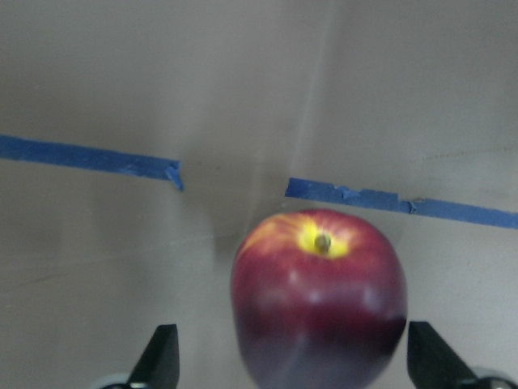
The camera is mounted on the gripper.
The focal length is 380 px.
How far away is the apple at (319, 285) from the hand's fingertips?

39 mm

